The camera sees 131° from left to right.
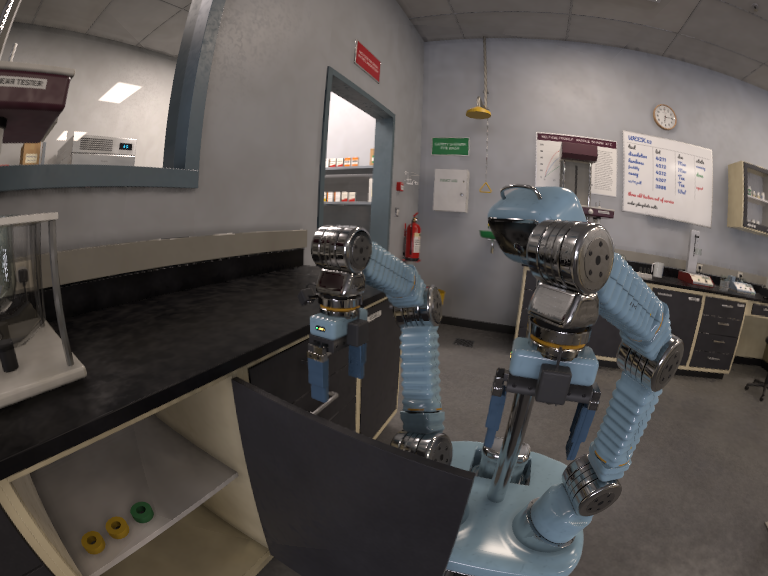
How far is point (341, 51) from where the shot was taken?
6.221 ft

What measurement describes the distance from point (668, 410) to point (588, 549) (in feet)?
5.335

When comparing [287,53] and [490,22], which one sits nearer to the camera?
[287,53]

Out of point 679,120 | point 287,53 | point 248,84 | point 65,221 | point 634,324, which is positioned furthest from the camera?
point 679,120

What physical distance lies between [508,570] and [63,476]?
119.5 cm

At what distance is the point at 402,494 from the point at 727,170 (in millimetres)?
4509

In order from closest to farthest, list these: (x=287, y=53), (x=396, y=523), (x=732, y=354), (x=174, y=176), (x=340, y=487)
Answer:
(x=396, y=523), (x=340, y=487), (x=174, y=176), (x=287, y=53), (x=732, y=354)

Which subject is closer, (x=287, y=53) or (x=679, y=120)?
(x=287, y=53)

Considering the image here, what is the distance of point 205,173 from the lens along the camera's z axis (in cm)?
119.7

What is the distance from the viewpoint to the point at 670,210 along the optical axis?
2.601 metres

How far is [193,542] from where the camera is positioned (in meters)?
0.781

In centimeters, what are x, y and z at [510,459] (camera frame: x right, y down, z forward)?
(30.2, 40.9, 69.0)

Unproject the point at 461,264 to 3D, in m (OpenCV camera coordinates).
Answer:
(0.868, -0.263, 3.689)

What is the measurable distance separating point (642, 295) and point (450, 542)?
1.614ft

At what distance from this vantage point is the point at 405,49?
2.862 m

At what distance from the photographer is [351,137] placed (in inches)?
155.28

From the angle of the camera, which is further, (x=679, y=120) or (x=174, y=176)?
(x=679, y=120)

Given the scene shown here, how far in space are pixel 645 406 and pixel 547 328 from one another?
352mm

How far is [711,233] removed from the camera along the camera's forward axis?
2417 mm

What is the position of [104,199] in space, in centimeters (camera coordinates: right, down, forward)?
(-92.1, -29.2, 81.0)

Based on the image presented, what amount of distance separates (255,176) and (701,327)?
146.78 inches

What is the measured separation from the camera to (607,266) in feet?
0.910

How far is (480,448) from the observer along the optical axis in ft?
3.162
